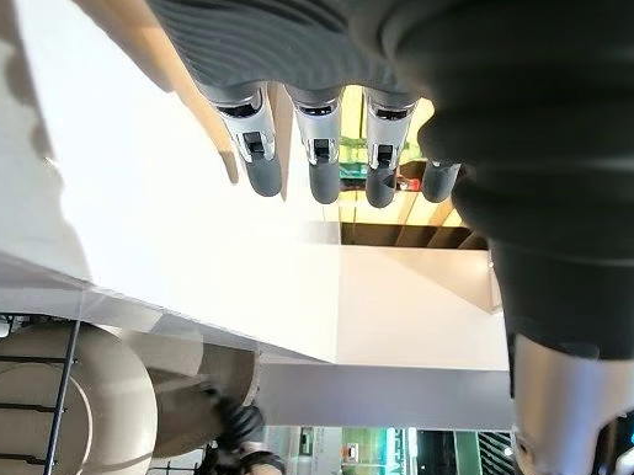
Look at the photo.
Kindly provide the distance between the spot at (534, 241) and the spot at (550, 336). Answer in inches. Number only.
0.7
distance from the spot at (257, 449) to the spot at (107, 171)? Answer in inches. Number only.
18.6
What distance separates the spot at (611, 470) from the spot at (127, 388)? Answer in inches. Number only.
13.3
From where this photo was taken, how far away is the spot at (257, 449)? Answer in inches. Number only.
18.9
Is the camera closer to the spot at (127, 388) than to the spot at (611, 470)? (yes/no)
no
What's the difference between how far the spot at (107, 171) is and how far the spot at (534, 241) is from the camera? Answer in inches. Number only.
2.1
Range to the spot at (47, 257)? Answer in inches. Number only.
3.5
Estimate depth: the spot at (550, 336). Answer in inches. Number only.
2.3
